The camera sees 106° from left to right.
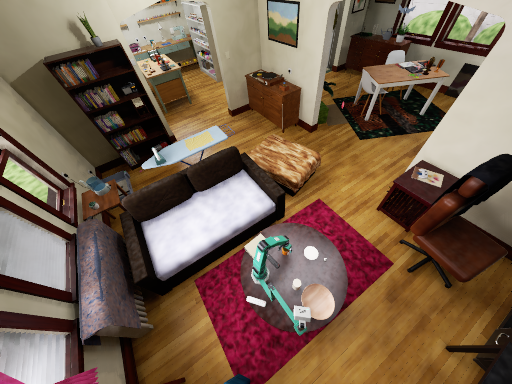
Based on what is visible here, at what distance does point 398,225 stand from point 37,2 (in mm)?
5079

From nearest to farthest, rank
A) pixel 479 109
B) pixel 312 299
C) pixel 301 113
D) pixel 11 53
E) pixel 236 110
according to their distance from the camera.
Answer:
pixel 312 299
pixel 479 109
pixel 11 53
pixel 301 113
pixel 236 110

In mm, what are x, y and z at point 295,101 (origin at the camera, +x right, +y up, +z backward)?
(734, 1681, -3607)

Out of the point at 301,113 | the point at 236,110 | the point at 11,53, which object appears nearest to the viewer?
the point at 11,53

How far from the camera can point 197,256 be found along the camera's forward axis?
6.845ft

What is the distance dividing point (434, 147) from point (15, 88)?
17.287 feet

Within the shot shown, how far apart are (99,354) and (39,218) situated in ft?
4.263

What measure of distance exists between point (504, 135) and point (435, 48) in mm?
3780

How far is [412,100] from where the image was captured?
425.6cm

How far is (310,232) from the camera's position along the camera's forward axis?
2.073 meters

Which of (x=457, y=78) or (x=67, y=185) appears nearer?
(x=67, y=185)

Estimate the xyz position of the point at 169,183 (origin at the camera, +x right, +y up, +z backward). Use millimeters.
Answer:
(-963, 95, -2162)

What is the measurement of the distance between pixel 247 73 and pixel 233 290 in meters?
4.108

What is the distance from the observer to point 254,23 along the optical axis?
3.599 meters

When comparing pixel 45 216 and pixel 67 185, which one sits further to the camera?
pixel 67 185

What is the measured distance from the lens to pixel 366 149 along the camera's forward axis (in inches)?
135.55

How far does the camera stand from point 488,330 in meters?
1.794

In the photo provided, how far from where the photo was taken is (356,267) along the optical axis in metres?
2.237

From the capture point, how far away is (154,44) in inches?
237.25

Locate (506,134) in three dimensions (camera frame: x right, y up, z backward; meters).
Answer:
(2.233, 0.513, -1.731)

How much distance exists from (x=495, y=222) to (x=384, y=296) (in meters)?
1.463

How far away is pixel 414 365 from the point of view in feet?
5.571

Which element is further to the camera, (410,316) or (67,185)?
(67,185)
